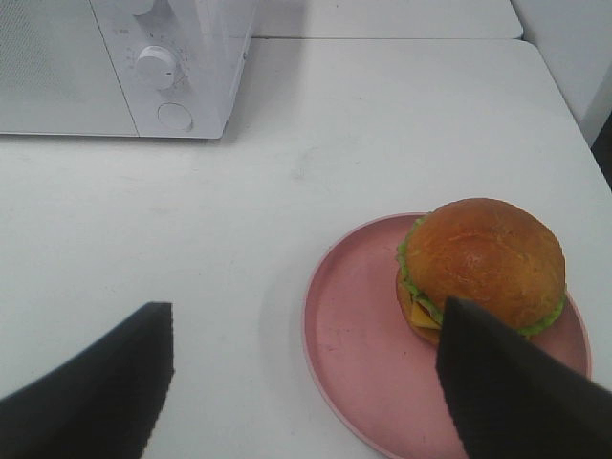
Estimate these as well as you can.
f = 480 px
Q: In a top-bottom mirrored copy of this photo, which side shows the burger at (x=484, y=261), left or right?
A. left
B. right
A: B.
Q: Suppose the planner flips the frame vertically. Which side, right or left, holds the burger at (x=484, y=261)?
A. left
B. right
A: B.
